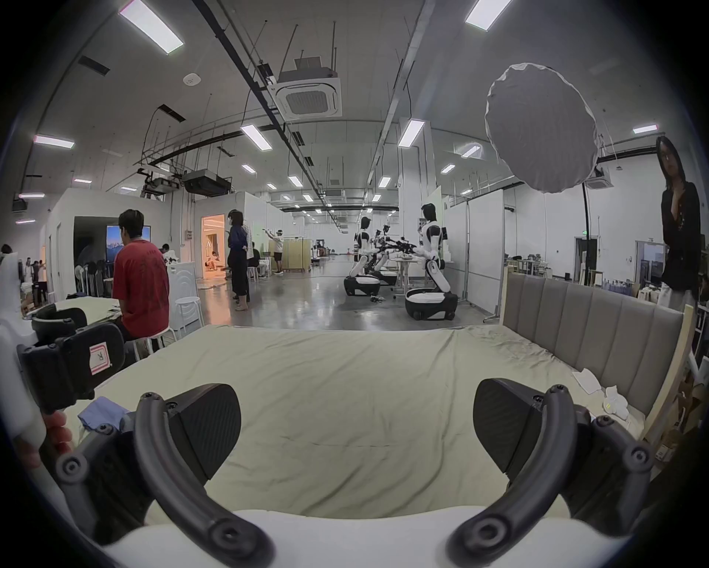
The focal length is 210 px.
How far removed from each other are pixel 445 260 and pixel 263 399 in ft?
12.14

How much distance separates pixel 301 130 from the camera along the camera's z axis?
19.672 ft

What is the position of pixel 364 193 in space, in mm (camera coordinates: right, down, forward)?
(439, -3805, 8298)

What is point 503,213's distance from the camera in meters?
2.23

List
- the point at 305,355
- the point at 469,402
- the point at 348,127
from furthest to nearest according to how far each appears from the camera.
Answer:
the point at 348,127, the point at 305,355, the point at 469,402

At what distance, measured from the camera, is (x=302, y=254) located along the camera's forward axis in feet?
25.57

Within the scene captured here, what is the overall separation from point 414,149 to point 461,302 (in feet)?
16.92

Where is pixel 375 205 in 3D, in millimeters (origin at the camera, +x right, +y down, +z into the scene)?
(880, -3281, 8329)

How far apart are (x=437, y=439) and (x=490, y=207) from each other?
10.207 ft

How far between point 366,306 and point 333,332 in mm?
2400

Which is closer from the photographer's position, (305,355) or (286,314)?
(305,355)

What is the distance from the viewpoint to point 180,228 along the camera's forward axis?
5.60 meters

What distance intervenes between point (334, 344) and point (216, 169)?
8.87 meters

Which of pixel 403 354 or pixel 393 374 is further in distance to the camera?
pixel 403 354

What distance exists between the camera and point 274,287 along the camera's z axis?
5.33 metres

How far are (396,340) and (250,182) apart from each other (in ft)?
31.84

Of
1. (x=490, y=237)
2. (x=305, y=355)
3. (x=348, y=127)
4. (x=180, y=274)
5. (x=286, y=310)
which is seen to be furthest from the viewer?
(x=348, y=127)

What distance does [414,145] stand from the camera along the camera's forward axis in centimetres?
566.7

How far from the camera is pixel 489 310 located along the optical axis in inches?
105.72

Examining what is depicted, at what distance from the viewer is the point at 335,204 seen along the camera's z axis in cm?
849.1

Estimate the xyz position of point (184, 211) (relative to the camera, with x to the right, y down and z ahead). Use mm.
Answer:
(-6169, -2635, 5742)

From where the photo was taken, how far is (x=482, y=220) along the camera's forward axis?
2.76 metres
